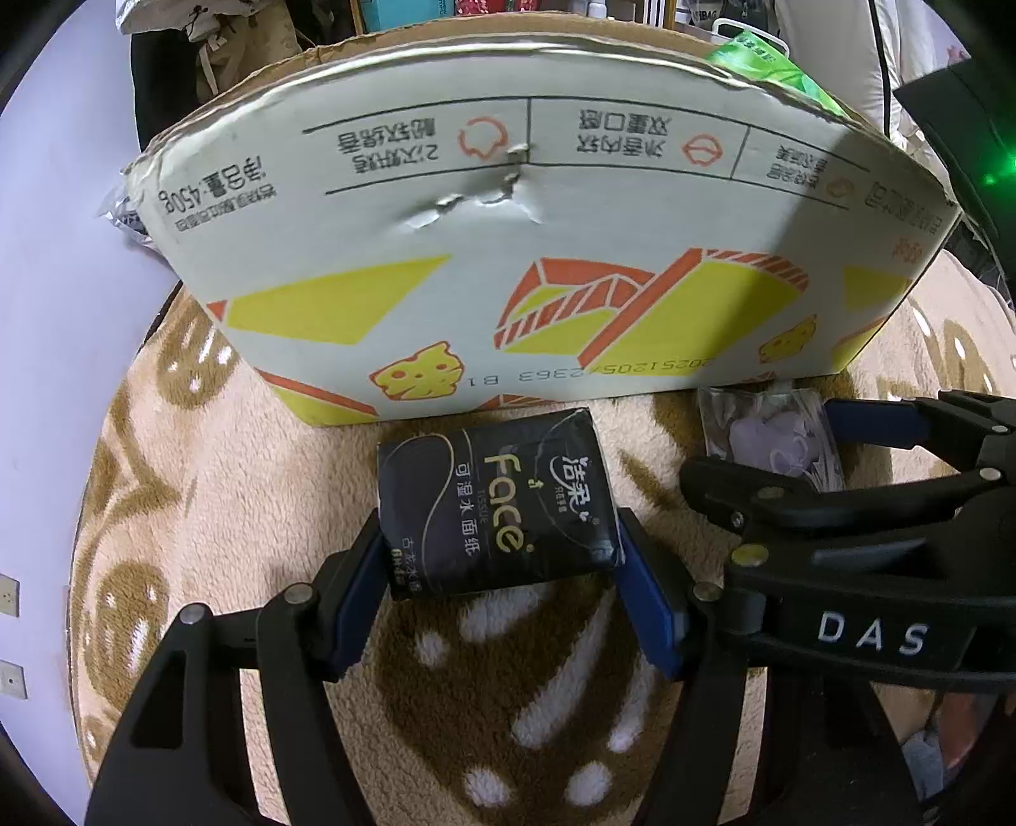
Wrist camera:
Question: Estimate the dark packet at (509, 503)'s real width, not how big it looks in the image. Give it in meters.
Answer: 0.043 m

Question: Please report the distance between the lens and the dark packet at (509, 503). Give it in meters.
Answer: 0.097 m

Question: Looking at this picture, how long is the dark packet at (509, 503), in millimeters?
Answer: 61 mm

